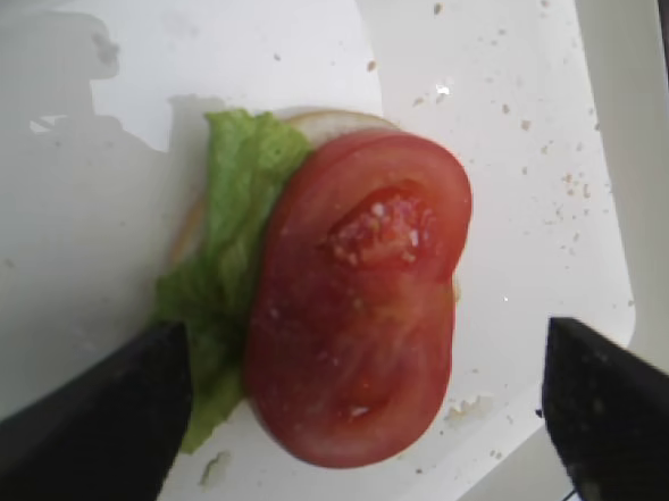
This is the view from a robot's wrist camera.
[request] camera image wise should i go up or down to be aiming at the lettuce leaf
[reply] up
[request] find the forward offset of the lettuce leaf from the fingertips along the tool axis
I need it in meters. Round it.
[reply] 0.02
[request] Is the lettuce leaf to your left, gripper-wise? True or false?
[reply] True.
